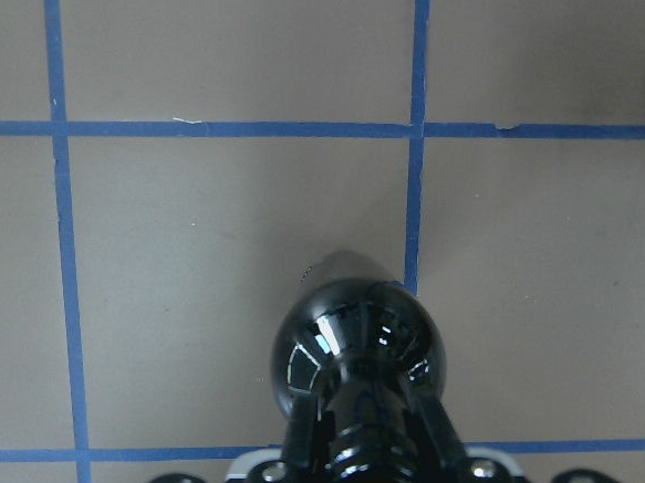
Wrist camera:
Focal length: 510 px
Distance of point (32, 1) from the lens? Round it. It's roughly 33cm from the lens.
From this vantage point, how far off is the spot @ (359, 335)? Round it. Looks like 20cm.
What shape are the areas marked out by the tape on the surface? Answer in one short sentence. The tape marks out roughly rectangular areas.
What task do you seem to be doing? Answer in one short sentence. I seem to be grasping or handling a glossy black, rounded object.
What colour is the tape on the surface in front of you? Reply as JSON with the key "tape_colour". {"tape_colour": "blue"}
